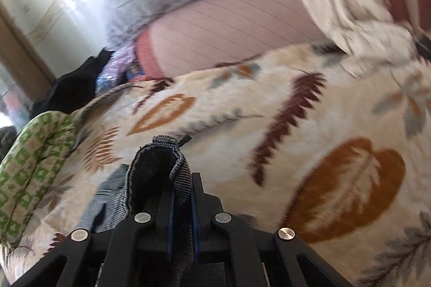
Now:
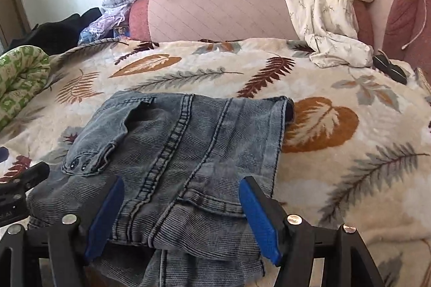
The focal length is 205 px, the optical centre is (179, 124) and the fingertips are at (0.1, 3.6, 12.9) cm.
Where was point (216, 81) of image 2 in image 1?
[231, 135]
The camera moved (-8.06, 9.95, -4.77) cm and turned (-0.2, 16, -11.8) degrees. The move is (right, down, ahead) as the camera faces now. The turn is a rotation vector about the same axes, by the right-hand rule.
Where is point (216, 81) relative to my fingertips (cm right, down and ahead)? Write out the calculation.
In image 1: (231, 135)
Lens distortion: small
Corrected for the turn = (231, 135) rotated by (0.2, -16, 11.8) degrees = (170, 138)
Shift in y = 138 - 81 = 57 px
Pixels from centre = 138 - 124 = 14 px
Depth = (focal length * move down - pixels from centre * move ahead) / shift = (205 * 9.95 - 14 * (-4.77)) / 57 = (2039.75 - (-66.78)) / 57 = 2106.53 / 57 = 37.0 cm
Right of the camera ≈ 6.8 cm
Down from the camera ≈ -7.9 cm
From the fingertips = (right, down, depth) - fingertips = (6.8, -7.9, 37.0) - (0.1, 3.6, 12.9) = (6.7, -11.5, 24.1) cm
Is that point where the fingertips would close? no
